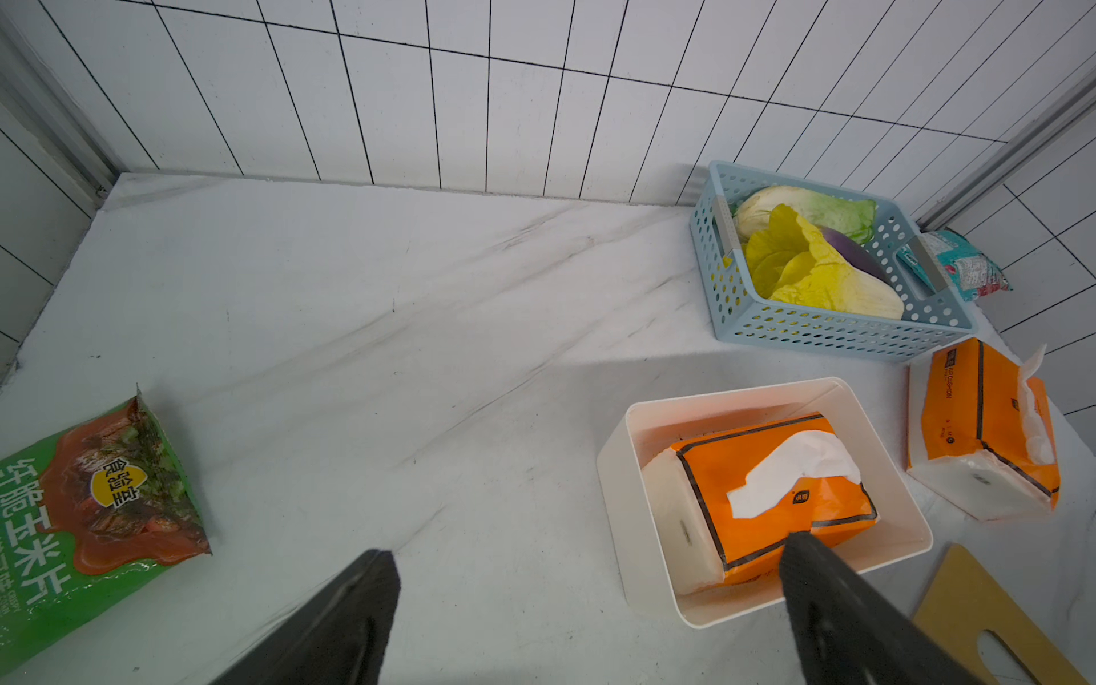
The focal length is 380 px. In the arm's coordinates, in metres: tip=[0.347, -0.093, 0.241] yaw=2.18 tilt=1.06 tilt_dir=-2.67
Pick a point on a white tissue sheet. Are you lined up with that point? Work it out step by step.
White tissue sheet: pixel (812, 455)
Spot straight below the gripper: (494, 595)
Gap right in the image ~ 0.213 m
Gap up in the image ~ 0.080 m
Image right, in the arm's axes = (cos(yaw), sin(yaw)) = (cos(2.18), sin(2.18)) = (-0.572, 0.820)
Image up, in the arm's axes = (-sin(yaw), cos(yaw)) = (-0.820, -0.572)
Move = gap right * image right + gap up * image up = 0.213 * (-0.572, 0.820) + 0.080 * (-0.820, -0.572) = (-0.187, 0.129) m
New position = tip + move = (0.347, -0.093) + (-0.187, 0.129) = (0.160, 0.036) m
Length of the move = sqrt((-0.187)**2 + 0.129**2) = 0.227 m
Lined up (within 0.02 m)? 0.227 >= 0.02, so no
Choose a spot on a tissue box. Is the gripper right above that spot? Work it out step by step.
Tissue box: pixel (660, 422)
Spot straight below the gripper: (494, 595)
Gap right in the image ~ 0.118 m
Gap up in the image ~ 0.112 m
Image right, in the arm's axes = (cos(yaw), sin(yaw)) = (cos(2.18), sin(2.18)) = (-0.572, 0.820)
Image up, in the arm's axes = (-sin(yaw), cos(yaw)) = (-0.820, -0.572)
Move = gap right * image right + gap up * image up = 0.118 * (-0.572, 0.820) + 0.112 * (-0.820, -0.572) = (-0.159, 0.033) m
New position = tip + move = (0.347, -0.093) + (-0.159, 0.033) = (0.188, -0.060) m
Length of the move = sqrt((-0.159)**2 + 0.033**2) = 0.162 m
Lined up (within 0.02 m)? 0.162 >= 0.02, so no
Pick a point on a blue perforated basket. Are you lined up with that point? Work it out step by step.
Blue perforated basket: pixel (751, 319)
Spot straight below the gripper: (494, 595)
Gap right in the image ~ 0.237 m
Gap up in the image ~ 0.227 m
Image right, in the arm's axes = (cos(yaw), sin(yaw)) = (cos(2.18), sin(2.18)) = (-0.572, 0.820)
Image up, in the arm's axes = (-sin(yaw), cos(yaw)) = (-0.820, -0.572)
Move = gap right * image right + gap up * image up = 0.237 * (-0.572, 0.820) + 0.227 * (-0.820, -0.572) = (-0.322, 0.064) m
New position = tip + move = (0.347, -0.093) + (-0.322, 0.064) = (0.025, -0.029) m
Length of the move = sqrt((-0.322)**2 + 0.064**2) = 0.328 m
Lined up (within 0.02 m)? 0.328 >= 0.02, so no
